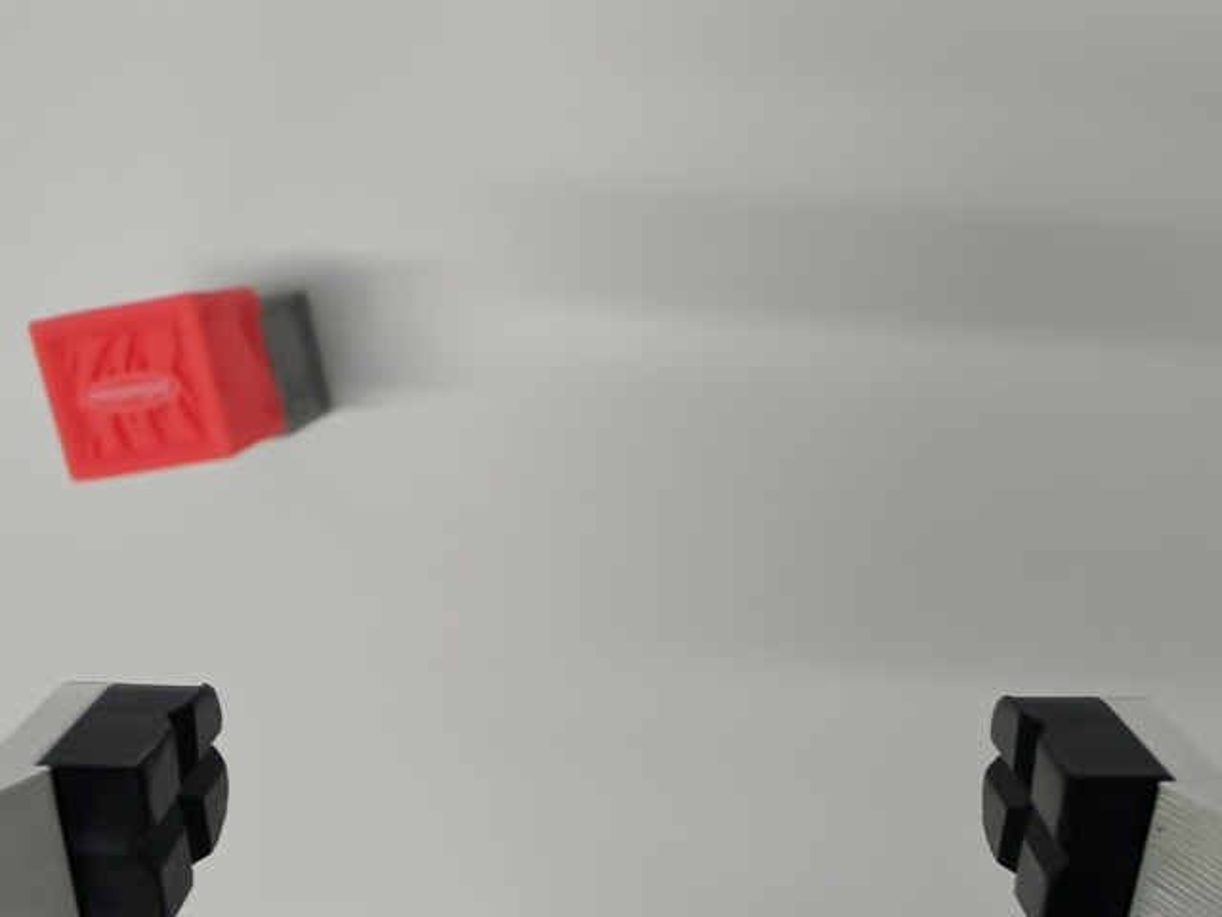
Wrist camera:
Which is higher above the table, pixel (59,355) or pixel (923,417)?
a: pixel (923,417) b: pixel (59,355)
b
